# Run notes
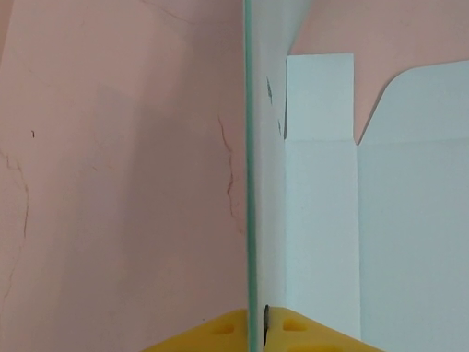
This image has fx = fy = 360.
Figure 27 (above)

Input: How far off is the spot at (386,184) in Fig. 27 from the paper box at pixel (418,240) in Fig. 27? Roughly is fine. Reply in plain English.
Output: The distance is about 31mm.
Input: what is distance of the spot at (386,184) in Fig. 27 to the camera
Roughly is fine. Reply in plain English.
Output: The camera is 182mm from the spot at (386,184) in Fig. 27.
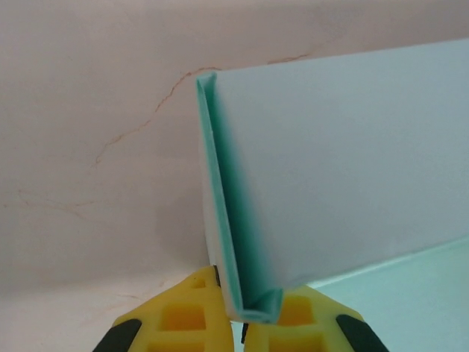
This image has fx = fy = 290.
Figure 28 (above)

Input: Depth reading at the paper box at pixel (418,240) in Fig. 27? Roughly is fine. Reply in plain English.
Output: 172mm or so.
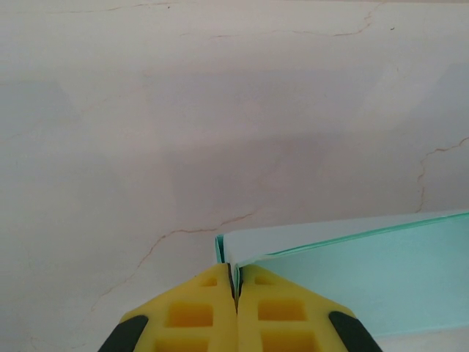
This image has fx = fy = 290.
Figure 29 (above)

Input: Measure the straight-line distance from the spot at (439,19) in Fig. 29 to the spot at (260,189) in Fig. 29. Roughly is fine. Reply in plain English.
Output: Somewhere around 344mm.
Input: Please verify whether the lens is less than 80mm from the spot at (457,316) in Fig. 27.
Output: nope
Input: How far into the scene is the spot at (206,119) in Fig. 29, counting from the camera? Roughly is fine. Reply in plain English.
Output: That's 259mm.
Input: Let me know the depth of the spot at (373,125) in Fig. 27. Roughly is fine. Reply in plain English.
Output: The spot at (373,125) in Fig. 27 sits about 189mm away.
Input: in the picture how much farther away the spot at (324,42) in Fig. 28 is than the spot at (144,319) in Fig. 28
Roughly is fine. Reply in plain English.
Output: Roughly 104mm farther from the camera.
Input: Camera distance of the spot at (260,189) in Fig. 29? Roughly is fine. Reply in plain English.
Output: Estimated at 231mm.
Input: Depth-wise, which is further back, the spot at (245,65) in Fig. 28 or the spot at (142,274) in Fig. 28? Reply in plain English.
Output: Looks like the spot at (245,65) in Fig. 28.
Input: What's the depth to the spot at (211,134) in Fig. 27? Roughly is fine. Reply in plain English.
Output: Estimated at 228mm.
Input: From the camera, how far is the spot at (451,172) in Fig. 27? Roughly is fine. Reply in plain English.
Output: It's 170mm away.
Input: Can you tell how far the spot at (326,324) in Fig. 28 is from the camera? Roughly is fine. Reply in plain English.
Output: Maybe 61mm.
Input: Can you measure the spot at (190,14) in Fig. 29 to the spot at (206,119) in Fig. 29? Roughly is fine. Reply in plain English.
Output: Best guess: 151mm.
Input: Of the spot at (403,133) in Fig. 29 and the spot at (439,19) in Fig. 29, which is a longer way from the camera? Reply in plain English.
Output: The spot at (439,19) in Fig. 29 is the farther one.
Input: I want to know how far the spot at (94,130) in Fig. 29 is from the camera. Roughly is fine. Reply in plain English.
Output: The spot at (94,130) in Fig. 29 sits about 244mm away.
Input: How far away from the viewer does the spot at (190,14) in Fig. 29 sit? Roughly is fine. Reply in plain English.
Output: Around 327mm.
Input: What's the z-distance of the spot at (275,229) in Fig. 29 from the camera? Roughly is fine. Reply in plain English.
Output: Somewhere near 213mm.
